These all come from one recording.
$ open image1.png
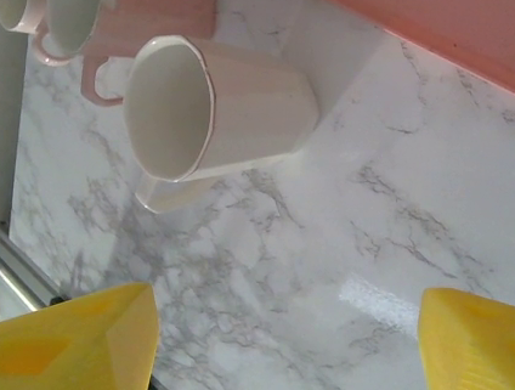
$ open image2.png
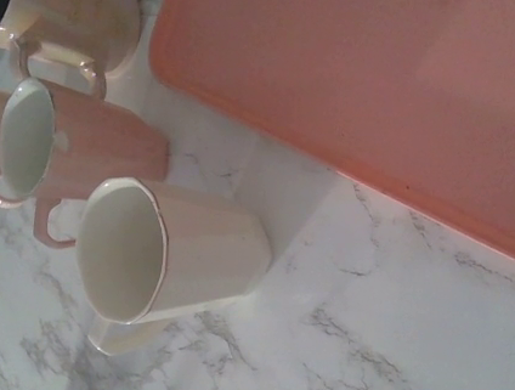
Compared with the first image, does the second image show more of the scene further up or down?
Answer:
Up
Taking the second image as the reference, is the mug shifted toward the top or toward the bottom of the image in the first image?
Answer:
Toward the top
